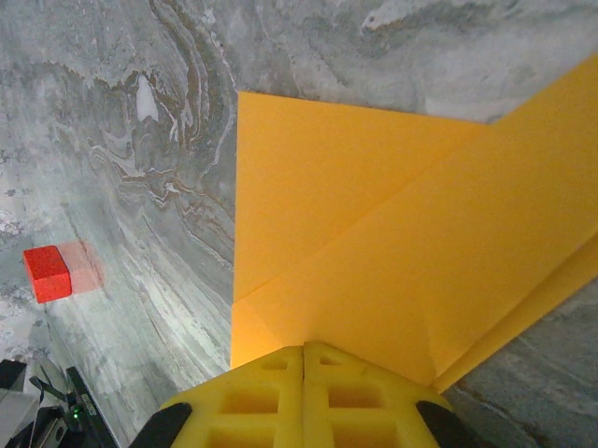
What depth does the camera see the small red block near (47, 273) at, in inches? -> 13.9 in
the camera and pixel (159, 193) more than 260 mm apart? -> no
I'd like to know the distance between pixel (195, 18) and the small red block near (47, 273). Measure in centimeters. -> 34.4 cm
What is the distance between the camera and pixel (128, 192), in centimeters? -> 18.2 cm
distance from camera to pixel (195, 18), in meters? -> 0.107 m
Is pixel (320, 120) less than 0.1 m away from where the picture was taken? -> yes
